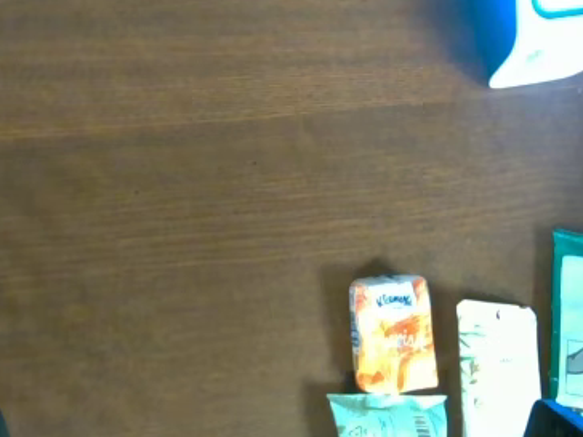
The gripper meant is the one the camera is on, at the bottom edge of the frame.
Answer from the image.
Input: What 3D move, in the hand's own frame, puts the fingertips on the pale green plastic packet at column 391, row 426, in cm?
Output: 8.0 cm right, 18.5 cm down, 18.7 cm forward
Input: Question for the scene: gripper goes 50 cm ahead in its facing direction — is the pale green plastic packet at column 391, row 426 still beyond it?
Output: no
